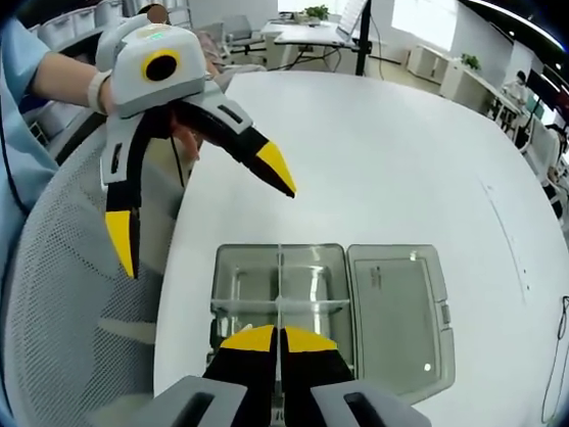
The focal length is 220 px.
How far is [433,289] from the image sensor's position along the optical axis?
17.9cm

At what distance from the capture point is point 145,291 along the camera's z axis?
0.24m

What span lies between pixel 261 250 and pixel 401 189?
0.768 ft

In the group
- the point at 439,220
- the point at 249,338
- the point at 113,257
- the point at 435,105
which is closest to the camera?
the point at 249,338

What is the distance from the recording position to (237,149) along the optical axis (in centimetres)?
16.8

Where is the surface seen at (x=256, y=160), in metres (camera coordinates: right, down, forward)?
(-0.022, -0.042, 0.168)

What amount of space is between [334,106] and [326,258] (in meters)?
0.37

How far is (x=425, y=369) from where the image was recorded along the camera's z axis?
133 millimetres

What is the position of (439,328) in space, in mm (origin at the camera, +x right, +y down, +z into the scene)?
(160, 112, 155)

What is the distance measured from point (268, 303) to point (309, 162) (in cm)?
22.0

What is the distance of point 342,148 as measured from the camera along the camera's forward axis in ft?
1.12

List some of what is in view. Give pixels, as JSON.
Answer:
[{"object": "mesh chair", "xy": [84, 318]}, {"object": "clear divider", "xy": [278, 278]}]

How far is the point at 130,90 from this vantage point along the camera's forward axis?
0.10 m

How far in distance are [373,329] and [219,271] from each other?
0.15 meters

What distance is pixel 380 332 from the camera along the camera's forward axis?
0.520 feet

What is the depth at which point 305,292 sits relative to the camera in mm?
208

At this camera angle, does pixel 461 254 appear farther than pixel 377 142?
No

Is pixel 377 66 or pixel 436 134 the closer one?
pixel 436 134
